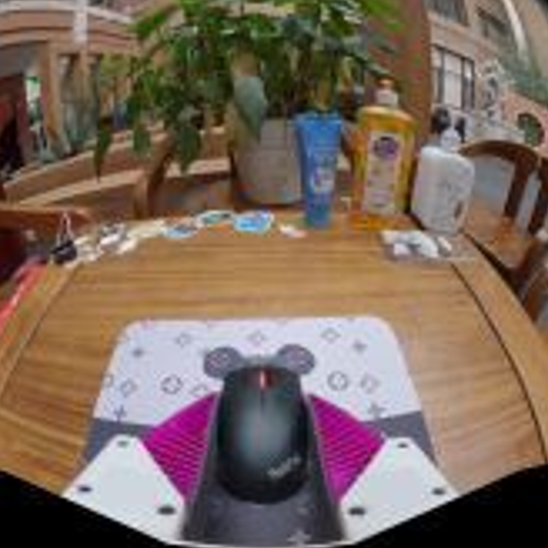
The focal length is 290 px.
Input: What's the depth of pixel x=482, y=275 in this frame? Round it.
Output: 33 centimeters
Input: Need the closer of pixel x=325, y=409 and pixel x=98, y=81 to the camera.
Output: Pixel x=325, y=409
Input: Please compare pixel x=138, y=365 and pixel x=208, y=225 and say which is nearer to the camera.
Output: Pixel x=138, y=365
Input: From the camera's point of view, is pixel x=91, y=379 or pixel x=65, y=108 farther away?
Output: Pixel x=65, y=108
